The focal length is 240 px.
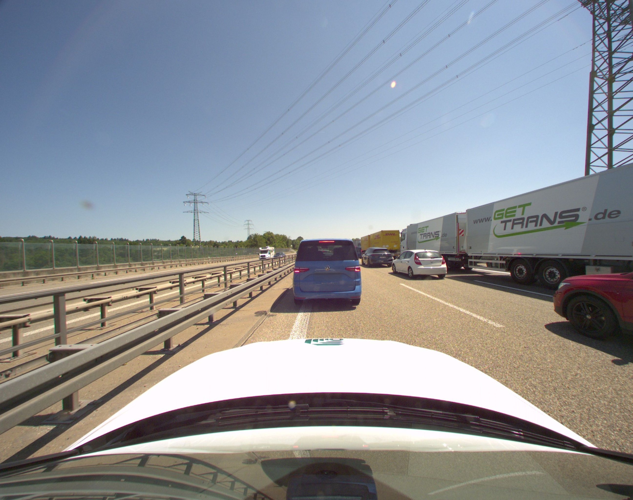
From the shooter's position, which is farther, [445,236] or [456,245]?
[445,236]

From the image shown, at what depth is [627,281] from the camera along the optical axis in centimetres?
350

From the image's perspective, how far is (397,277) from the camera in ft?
40.9

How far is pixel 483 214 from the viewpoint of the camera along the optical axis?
463 inches

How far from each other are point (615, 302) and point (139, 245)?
39.5 meters

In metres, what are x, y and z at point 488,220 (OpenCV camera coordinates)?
(8.08, -1.36, 11.42)

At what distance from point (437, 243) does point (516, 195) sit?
7.16 meters

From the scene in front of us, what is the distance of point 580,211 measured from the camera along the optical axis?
7.36m

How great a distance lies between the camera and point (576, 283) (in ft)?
13.6

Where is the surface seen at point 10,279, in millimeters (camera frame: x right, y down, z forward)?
(-22188, 2196, 16954)

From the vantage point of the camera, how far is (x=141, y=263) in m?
30.9

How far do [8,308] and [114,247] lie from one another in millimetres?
22109

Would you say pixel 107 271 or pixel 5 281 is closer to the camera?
pixel 5 281

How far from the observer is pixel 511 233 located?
1012cm

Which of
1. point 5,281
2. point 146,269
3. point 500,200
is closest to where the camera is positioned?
point 500,200

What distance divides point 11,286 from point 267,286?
22794 millimetres

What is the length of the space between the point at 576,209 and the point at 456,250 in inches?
261

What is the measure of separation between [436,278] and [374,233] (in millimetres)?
25713

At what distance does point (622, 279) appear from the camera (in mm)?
3551

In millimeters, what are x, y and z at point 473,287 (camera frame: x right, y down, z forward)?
(5865, 1474, 9095)

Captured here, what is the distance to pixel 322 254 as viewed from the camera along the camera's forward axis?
6.35m

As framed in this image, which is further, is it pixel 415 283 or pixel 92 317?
pixel 415 283

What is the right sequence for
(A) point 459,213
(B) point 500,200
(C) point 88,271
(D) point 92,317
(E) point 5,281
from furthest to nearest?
(C) point 88,271, (E) point 5,281, (A) point 459,213, (B) point 500,200, (D) point 92,317
